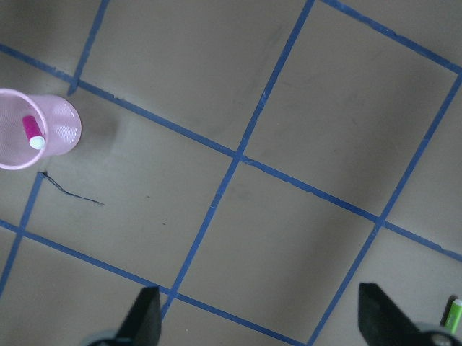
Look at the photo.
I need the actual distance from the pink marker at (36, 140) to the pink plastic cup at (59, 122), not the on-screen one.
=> 2.0 inches
